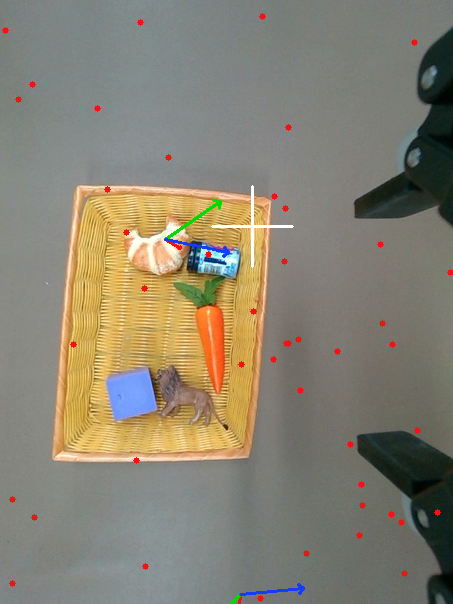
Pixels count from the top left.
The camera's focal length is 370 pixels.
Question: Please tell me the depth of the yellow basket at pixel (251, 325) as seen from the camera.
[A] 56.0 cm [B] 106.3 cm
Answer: A

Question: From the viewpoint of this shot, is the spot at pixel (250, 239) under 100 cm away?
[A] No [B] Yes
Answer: B

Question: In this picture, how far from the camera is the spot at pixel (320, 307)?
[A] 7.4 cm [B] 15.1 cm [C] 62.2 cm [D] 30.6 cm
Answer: C

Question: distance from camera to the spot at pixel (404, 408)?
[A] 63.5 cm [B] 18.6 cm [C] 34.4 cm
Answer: A

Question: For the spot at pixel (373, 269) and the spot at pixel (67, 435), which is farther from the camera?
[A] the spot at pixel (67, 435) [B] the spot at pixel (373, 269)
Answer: B

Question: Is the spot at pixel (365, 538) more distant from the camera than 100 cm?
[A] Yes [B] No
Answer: B

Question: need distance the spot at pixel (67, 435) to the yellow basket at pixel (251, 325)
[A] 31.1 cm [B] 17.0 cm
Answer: A

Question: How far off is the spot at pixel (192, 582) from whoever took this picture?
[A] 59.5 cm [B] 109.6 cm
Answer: A

